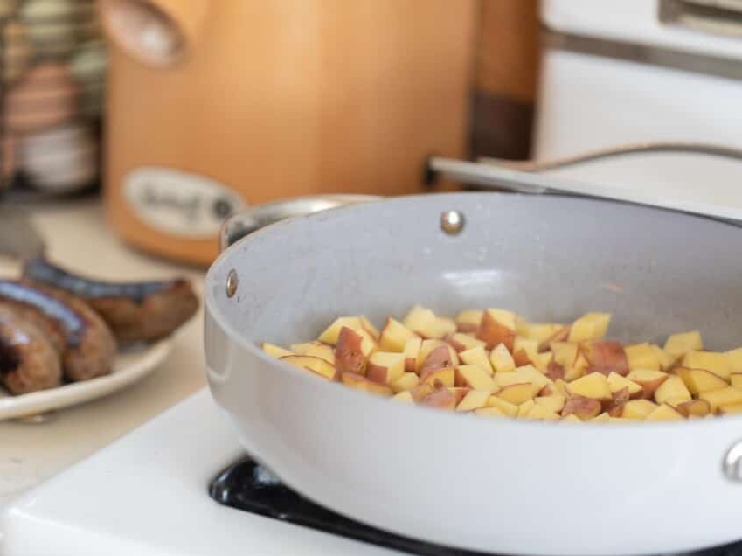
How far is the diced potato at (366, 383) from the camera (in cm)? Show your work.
Opposite edges: (339, 376), (393, 393)
Physical span ≈ 2.7 cm
Span in the image = sqrt((393 - 339)^2 + (393 - 376)^2) = 57 px
Focal length ≈ 2130 px
Depth = focal length * physical span / span in the image = 2130 * 2.7 / 57 = 100.9 cm
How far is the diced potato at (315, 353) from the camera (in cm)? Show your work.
Opposite edges: (291, 346), (334, 355)
Physical span ≈ 2.2 cm
Span in the image = sqrt((334 - 291)^2 + (355 - 346)^2) = 44 px
Depth = focal length * physical span / span in the image = 2130 * 2.2 / 44 = 106.5 cm
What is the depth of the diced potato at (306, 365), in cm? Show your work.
Opposite edges: (282, 356), (335, 378)
Physical span ≈ 2.8 cm
Span in the image = sqrt((335 - 282)^2 + (378 - 356)^2) = 57 px
Depth = focal length * physical span / span in the image = 2130 * 2.8 / 57 = 104.6 cm
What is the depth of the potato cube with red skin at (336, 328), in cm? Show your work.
Opposite edges: (320, 342), (358, 317)
Physical span ≈ 2.3 cm
Span in the image = sqrt((358 - 320)^2 + (342 - 317)^2) = 45 px
Depth = focal length * physical span / span in the image = 2130 * 2.3 / 45 = 108.9 cm
